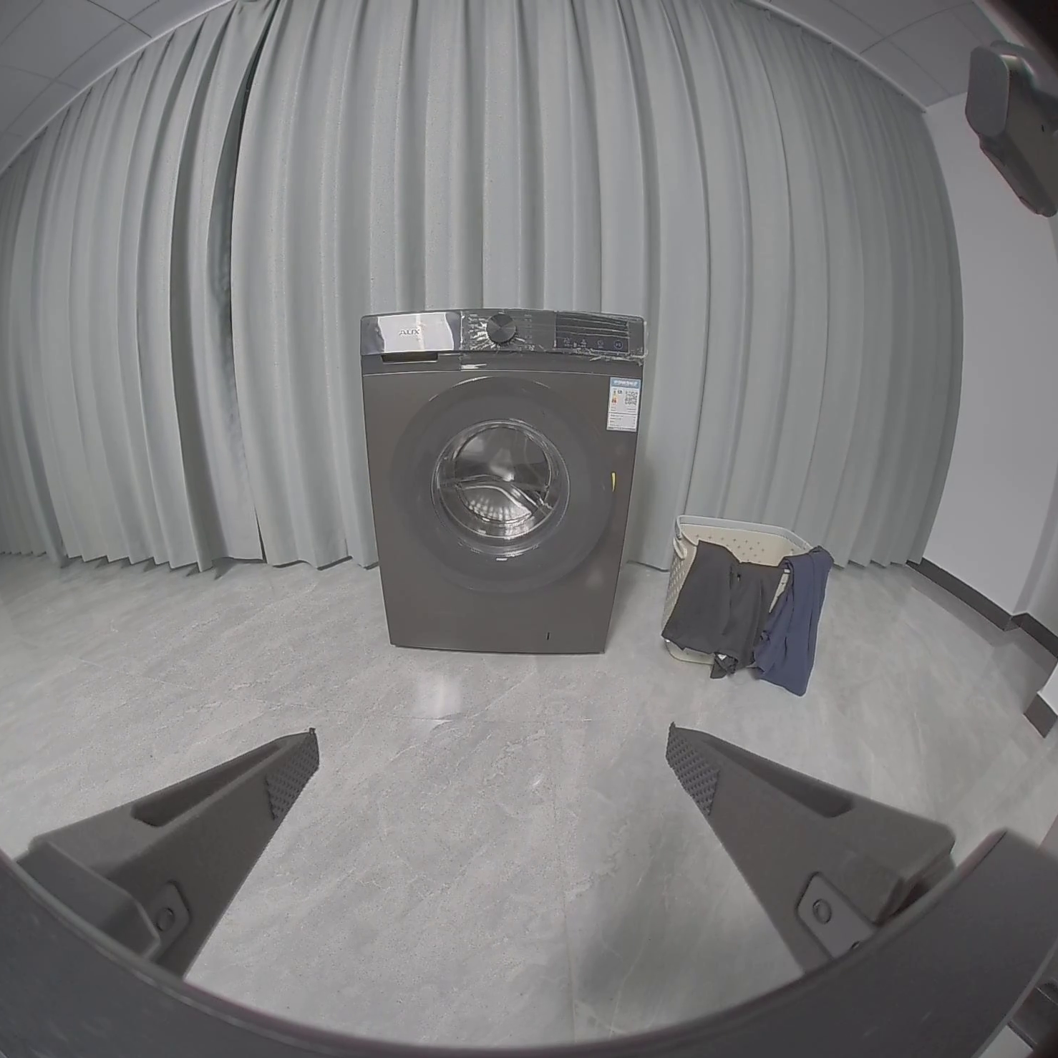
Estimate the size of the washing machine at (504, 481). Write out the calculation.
Actual span ~ 58.1 cm
Opposite edges: (370, 481), (632, 481)
Span in pixels = 632 - 370 = 262 px
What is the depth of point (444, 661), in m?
0.964
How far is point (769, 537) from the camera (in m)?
0.948
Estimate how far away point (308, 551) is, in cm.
142.6
